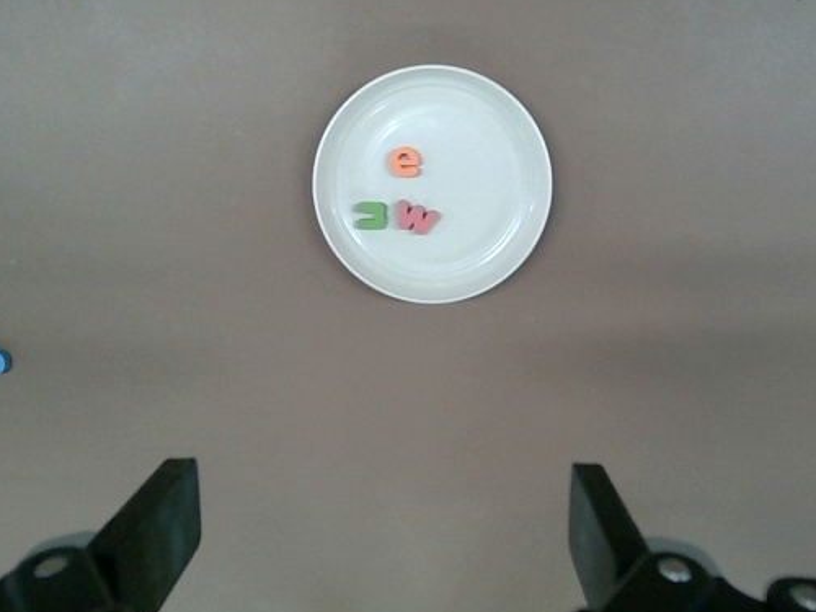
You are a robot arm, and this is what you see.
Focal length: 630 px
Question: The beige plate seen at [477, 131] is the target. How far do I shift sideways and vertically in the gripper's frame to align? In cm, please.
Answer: 5.3cm to the right / 11.4cm up

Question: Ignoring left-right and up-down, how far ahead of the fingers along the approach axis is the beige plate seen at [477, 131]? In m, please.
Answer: around 0.385m

